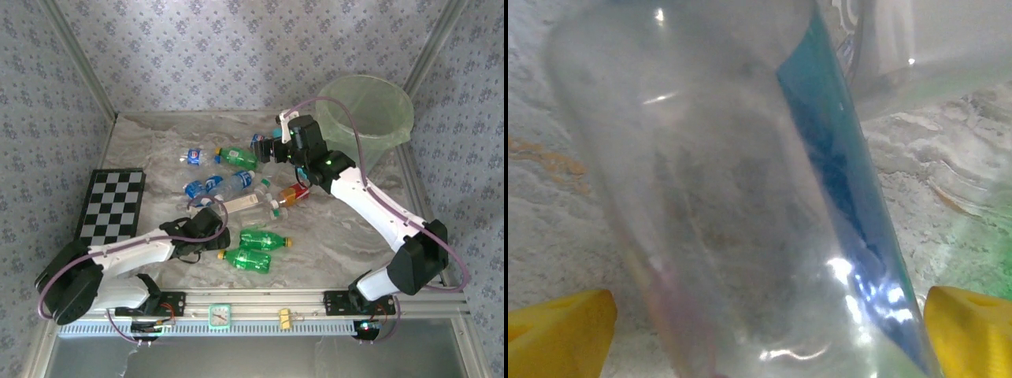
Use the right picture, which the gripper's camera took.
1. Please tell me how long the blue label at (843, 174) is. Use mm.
around 122 millimetres
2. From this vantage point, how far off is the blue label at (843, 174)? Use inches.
around 4.2 inches
